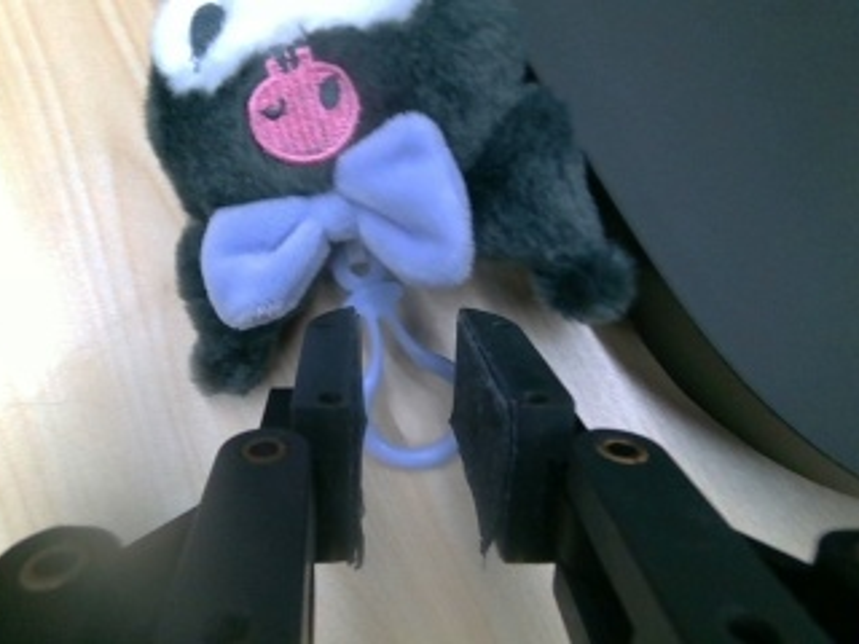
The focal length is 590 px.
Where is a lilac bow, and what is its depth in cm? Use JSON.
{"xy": [393, 207], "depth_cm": 9.7}
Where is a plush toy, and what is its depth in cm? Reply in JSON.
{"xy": [358, 132], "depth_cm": 9.7}
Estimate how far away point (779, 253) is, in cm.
12.4
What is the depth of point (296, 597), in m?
0.051
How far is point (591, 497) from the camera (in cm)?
6.4
